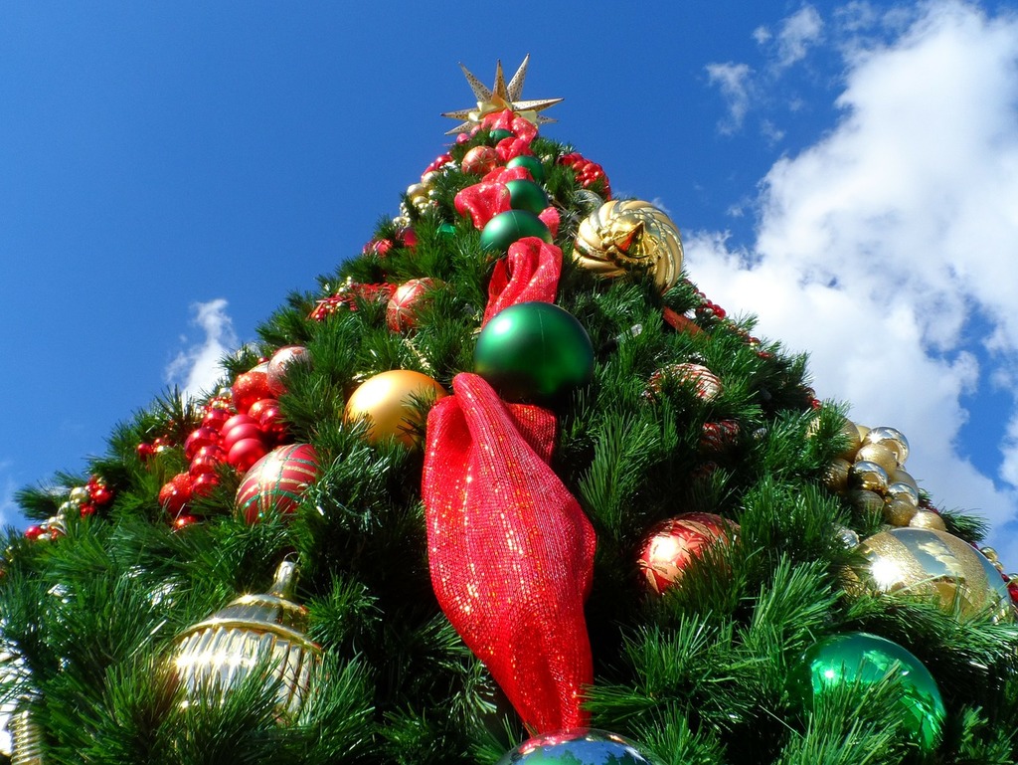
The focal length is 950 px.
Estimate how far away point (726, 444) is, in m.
1.866
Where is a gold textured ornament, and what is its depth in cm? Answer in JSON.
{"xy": [933, 571], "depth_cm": 155.6}
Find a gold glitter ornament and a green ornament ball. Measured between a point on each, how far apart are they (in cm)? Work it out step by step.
Gold glitter ornament: at (251, 646), depth ≈ 120.0 cm
Green ornament ball: at (872, 670), depth ≈ 115.2 cm
Offset across the image ≈ 76.5 cm
Depth offset = 120.0 − 115.2 = 4.8 cm
Straight-line distance = √(offset across the image² + depth offset²) = √(76.5² + 4.8²) = 76.7 cm
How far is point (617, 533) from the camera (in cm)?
146.4
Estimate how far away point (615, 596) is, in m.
1.427
